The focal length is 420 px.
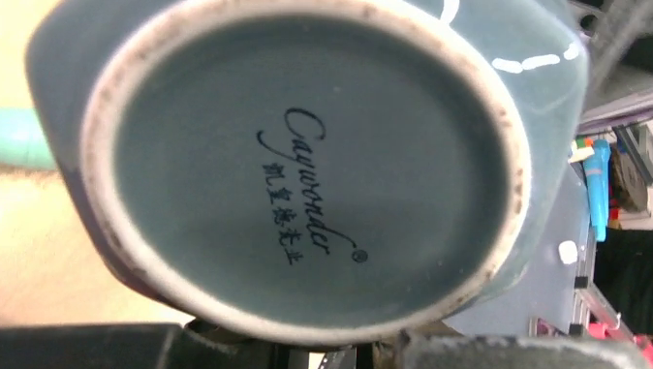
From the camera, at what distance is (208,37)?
0.168ft

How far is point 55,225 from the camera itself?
33.6 cm

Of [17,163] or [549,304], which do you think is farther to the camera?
[549,304]

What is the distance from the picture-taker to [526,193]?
5.6 centimetres

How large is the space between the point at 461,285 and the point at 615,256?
3.994 ft

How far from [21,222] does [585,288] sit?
956 millimetres

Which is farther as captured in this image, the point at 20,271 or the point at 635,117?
the point at 635,117

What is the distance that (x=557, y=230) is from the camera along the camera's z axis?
85.2 cm

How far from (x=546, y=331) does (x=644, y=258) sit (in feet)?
1.46

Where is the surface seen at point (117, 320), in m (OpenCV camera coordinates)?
(-0.168, 0.109, 0.350)

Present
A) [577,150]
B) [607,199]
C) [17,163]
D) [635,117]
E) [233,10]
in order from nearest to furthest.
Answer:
[233,10] < [17,163] < [635,117] < [577,150] < [607,199]

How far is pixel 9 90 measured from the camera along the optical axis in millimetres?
335

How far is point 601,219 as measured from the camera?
97.4 cm

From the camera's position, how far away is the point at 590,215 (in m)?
0.98

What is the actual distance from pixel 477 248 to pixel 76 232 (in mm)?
361

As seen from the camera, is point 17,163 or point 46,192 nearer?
point 17,163

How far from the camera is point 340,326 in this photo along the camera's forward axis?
6.5 cm

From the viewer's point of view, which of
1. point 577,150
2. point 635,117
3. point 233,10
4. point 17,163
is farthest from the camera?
point 577,150

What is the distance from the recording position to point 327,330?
0.06m

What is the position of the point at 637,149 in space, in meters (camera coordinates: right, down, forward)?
(1.006, -0.112, 1.262)

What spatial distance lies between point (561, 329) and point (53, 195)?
849mm

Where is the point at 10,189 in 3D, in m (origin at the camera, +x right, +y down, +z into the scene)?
(-0.234, 0.003, 0.324)

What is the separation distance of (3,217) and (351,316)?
0.35 m
